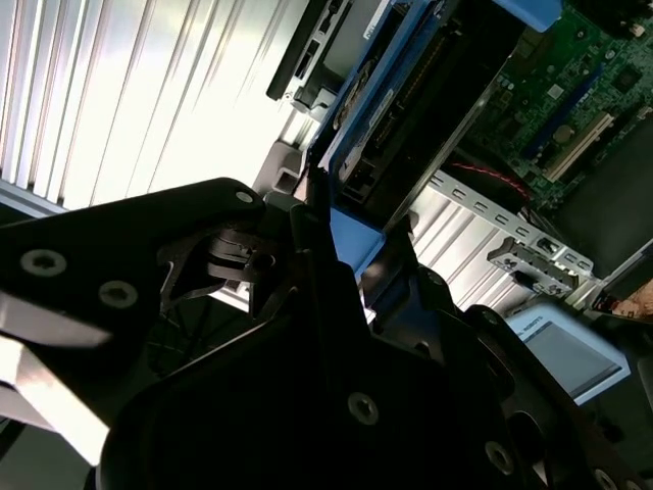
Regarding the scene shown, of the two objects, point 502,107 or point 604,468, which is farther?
point 502,107

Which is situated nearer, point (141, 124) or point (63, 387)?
point (63, 387)

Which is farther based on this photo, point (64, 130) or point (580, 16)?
point (64, 130)

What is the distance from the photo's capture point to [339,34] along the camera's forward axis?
27.4cm

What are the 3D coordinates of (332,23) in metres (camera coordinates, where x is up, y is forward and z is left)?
(0.144, 0.263, -0.005)

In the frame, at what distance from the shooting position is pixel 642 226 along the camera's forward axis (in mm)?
382

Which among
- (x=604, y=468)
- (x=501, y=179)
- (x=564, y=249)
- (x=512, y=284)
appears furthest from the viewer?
(x=512, y=284)

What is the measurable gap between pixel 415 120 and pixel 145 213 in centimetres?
8.5

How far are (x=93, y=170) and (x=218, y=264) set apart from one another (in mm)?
493

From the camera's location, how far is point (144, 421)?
2.24 inches

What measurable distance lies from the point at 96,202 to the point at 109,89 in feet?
0.51

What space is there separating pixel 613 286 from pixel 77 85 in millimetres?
599

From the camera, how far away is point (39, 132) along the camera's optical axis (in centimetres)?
48.8

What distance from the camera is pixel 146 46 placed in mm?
430

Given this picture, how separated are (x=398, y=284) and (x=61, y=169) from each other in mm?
541

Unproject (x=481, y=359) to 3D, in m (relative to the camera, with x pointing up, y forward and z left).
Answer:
(-0.026, 0.090, -0.035)

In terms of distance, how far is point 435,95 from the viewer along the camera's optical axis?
12.3 centimetres

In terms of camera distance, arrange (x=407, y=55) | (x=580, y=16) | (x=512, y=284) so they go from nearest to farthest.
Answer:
1. (x=407, y=55)
2. (x=580, y=16)
3. (x=512, y=284)

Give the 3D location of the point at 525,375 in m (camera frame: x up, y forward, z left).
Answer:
(-0.034, 0.102, -0.051)

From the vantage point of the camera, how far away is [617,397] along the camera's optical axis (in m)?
1.87

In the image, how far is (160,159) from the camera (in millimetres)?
498

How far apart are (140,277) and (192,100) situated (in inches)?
17.22

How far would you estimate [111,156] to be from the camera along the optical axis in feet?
1.64
